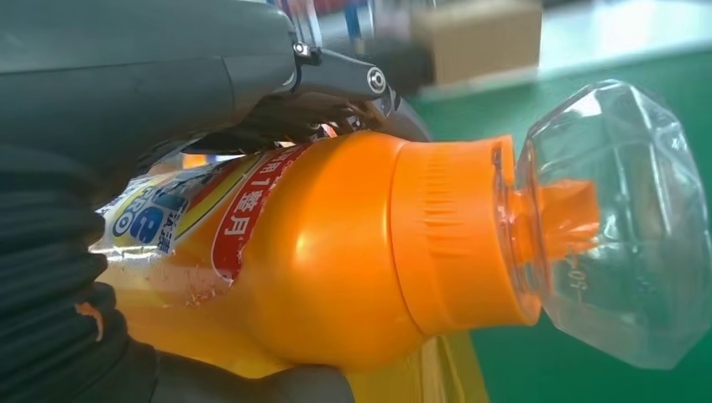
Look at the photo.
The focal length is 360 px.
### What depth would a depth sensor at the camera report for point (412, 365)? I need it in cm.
25.7

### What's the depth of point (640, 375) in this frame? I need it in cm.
22.5

